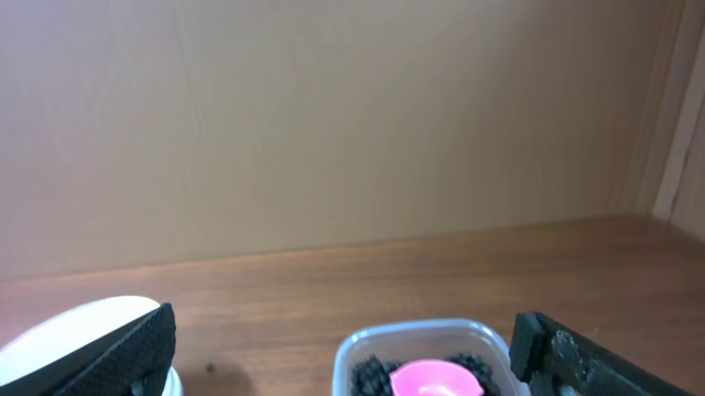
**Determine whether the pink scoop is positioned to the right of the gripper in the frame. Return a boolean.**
true

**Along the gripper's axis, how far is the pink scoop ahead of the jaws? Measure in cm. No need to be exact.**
about 16cm

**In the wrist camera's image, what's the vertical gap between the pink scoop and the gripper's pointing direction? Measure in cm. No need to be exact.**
22cm down

